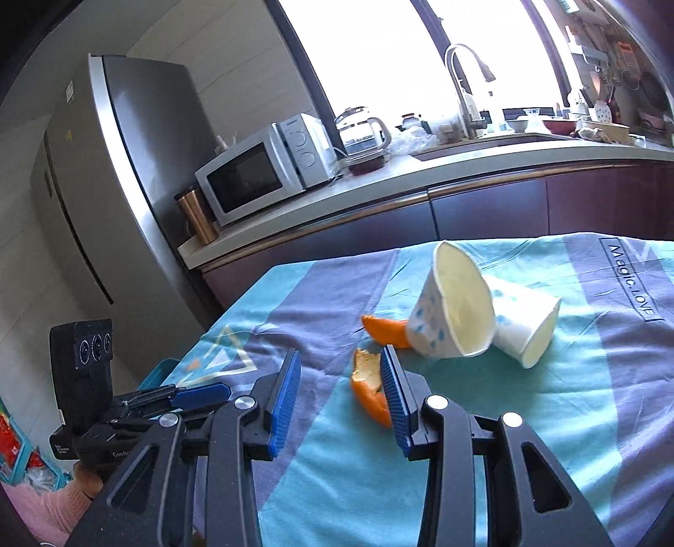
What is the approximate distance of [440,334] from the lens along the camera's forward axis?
0.558ft

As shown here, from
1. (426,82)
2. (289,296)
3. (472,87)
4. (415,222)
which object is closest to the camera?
(289,296)

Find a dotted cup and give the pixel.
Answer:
(453, 309)

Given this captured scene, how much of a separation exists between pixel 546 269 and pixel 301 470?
331 millimetres

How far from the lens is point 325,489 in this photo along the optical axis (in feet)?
0.484

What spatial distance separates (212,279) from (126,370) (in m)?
1.068

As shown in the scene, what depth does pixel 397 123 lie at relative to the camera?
92.7 centimetres

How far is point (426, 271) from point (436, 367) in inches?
6.08

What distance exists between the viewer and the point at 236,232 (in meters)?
0.694

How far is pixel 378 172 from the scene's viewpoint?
0.669 metres

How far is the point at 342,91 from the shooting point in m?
0.954

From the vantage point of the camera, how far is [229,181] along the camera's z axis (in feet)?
2.566

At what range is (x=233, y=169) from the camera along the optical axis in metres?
0.752

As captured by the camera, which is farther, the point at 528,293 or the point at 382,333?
the point at 382,333

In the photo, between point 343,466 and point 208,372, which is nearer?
point 343,466

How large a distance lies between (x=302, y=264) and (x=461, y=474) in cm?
47.4

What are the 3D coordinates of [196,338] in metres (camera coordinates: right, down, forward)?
(-0.504, 0.169, 0.809)

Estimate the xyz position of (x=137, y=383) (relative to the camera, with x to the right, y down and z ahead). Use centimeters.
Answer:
(-123.6, 56.5, 116.2)
